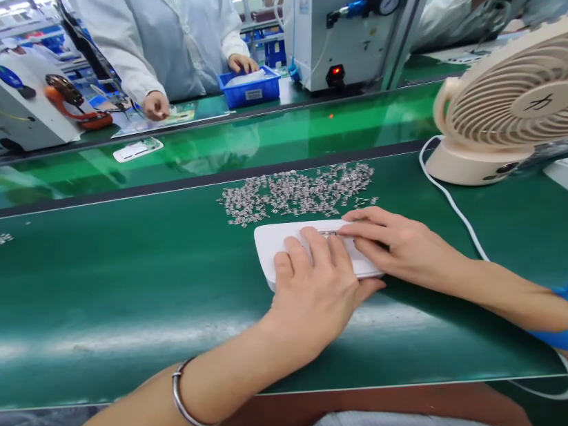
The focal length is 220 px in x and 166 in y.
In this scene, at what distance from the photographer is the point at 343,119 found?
733 mm

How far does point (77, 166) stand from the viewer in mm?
658

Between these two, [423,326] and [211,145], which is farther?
[211,145]

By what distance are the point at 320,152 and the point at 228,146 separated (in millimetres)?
441

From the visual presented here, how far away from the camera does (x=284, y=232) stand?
23.9cm

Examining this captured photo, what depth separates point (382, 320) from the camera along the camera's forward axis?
0.219m

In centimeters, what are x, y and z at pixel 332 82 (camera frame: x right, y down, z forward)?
(12.2, -45.9, 62.3)

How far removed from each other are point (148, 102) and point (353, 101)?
539 millimetres

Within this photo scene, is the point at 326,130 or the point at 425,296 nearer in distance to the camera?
the point at 425,296

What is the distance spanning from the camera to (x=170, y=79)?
28.41 inches

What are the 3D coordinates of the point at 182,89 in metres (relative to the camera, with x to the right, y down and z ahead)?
(-0.374, -0.603, 0.774)

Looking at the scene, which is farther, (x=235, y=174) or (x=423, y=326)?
(x=235, y=174)

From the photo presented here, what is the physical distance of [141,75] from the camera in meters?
0.538

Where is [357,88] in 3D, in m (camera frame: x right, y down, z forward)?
(0.197, -0.459, 0.662)

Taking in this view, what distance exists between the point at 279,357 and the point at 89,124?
100.7cm

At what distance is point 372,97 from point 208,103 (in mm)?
587

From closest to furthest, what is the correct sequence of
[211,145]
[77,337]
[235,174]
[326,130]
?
[77,337]
[235,174]
[326,130]
[211,145]

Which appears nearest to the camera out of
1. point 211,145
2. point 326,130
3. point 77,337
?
point 77,337

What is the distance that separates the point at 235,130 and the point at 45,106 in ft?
2.036

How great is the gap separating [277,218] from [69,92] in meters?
0.838

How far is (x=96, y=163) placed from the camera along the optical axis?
698 millimetres

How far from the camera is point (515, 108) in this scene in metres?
0.251

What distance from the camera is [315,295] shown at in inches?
7.08
